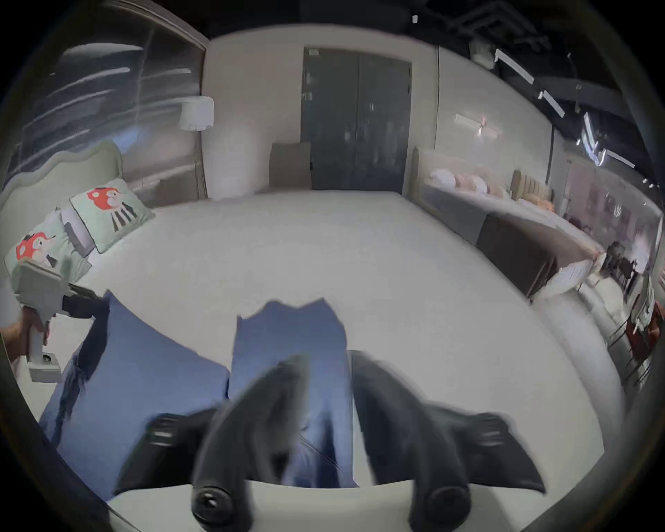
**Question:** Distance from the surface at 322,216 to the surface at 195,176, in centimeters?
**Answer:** Just about 232.0 centimeters.

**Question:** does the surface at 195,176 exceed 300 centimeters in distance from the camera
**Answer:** no

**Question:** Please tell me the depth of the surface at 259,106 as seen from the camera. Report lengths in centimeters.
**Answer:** That's 180.8 centimeters.

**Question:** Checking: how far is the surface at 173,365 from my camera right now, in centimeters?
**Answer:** Approximately 18.6 centimeters.

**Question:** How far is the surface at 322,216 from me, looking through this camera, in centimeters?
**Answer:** Estimated at 69.6 centimeters.

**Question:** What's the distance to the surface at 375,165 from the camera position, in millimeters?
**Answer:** Approximately 2431 millimeters.

